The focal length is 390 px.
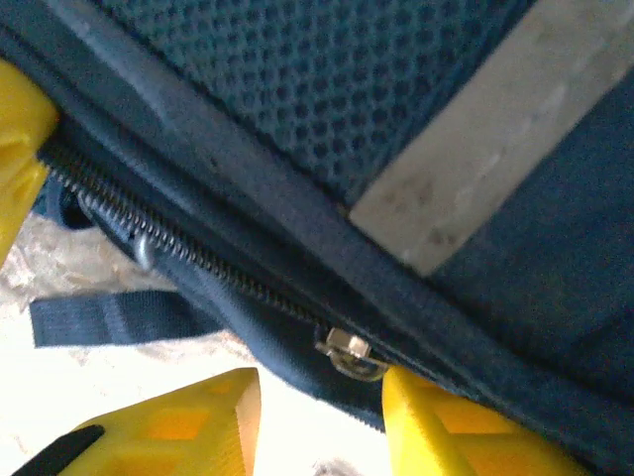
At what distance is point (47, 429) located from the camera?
0.204 metres

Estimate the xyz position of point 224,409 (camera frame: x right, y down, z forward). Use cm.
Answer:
(-1.7, 3.1, 7.0)

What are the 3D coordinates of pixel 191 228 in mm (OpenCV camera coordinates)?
(-23, -2, 71)

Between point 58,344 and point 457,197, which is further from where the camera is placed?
point 58,344

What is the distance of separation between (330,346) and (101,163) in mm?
57

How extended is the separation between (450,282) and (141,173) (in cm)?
5.6

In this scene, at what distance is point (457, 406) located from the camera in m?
0.071

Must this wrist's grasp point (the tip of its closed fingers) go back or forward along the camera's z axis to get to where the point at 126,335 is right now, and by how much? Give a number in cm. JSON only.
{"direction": "forward", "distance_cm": 8.5}

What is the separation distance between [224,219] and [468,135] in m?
0.042

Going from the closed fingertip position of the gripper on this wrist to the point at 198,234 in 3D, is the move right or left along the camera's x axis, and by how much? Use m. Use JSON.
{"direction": "left", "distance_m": 0.023}

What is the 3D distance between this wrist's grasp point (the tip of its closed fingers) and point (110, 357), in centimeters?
14.6

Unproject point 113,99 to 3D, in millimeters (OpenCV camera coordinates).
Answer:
(-36, -25, 68)

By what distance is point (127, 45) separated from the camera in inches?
2.46

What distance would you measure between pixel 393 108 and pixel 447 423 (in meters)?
0.056

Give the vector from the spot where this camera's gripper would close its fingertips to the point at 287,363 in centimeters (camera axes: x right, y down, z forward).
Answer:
(-0.9, -0.3, 0.7)

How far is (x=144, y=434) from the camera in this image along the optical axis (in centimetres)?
6.4

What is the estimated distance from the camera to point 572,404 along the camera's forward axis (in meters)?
0.056

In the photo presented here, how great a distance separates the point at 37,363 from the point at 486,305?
234 millimetres

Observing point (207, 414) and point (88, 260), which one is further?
point (88, 260)

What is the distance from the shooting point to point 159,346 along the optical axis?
0.184 m

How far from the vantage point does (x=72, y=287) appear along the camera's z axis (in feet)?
0.641

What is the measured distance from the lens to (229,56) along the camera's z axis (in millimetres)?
61

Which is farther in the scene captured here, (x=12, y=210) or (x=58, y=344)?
(x=58, y=344)

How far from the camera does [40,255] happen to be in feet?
0.655
